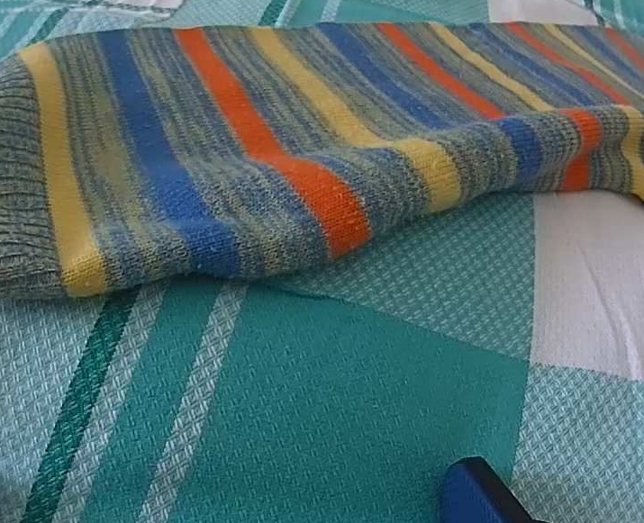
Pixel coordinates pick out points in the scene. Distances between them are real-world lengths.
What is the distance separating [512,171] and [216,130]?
7.9cm

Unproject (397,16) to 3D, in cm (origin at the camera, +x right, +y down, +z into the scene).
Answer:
(3.6, -10.4, 22.2)

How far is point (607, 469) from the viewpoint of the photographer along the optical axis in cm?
10.2

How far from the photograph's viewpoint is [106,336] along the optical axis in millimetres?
102

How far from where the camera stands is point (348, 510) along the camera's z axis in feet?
0.293

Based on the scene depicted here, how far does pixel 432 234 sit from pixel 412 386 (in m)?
0.043

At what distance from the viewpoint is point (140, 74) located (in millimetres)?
153

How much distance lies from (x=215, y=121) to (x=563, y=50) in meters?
0.178

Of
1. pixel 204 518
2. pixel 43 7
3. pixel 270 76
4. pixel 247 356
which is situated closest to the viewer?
pixel 204 518

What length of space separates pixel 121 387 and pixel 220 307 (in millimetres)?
26

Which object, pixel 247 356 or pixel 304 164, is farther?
pixel 304 164

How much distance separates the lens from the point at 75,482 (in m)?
0.083

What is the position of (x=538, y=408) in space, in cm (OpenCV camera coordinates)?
(4.7, 3.0, 10.9)

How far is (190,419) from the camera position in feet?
0.310

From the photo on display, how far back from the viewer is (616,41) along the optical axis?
26.1cm

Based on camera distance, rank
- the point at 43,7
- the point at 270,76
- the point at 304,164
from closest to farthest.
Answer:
the point at 304,164 < the point at 270,76 < the point at 43,7

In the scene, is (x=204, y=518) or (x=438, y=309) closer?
(x=204, y=518)

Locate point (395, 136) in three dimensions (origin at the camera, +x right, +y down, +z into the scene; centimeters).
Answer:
(2.1, -3.5, 15.3)

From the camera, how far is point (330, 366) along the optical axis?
10.7cm

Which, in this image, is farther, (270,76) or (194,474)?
(270,76)

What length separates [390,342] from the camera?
11.3cm

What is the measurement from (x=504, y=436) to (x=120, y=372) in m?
0.077

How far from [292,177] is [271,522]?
0.236ft
